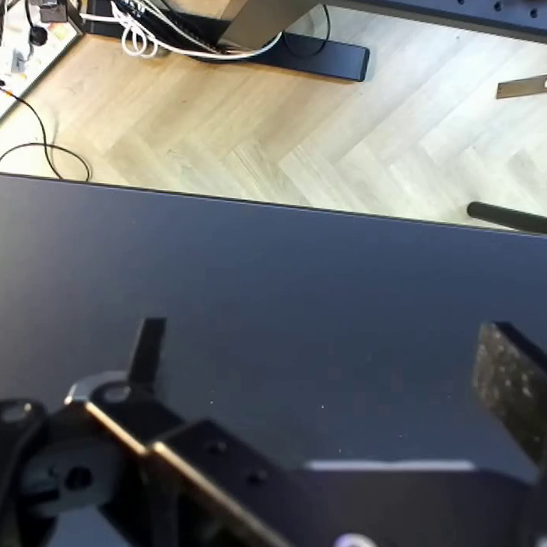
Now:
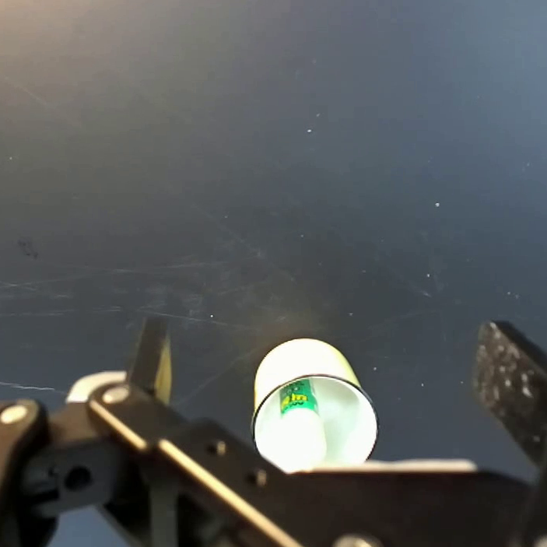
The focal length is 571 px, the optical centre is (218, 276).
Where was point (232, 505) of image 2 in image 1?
on the gripper
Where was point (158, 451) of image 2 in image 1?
on the gripper
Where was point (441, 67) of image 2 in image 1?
[280, 326]
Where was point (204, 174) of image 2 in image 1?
hidden
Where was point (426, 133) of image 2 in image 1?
[291, 368]
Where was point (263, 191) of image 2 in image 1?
hidden
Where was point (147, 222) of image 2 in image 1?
hidden
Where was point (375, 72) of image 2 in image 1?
[238, 348]
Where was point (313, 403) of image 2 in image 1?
out of view
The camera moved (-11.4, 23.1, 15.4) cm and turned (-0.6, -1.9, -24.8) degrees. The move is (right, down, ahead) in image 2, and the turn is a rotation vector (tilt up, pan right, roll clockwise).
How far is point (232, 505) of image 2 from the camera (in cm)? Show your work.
Match in image 1: it moves with the camera, so can't triangulate
Estimated depth ~ 7.9 cm
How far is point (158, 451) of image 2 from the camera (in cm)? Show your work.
Match in image 1: it moves with the camera, so can't triangulate
Estimated depth ~ 9.2 cm
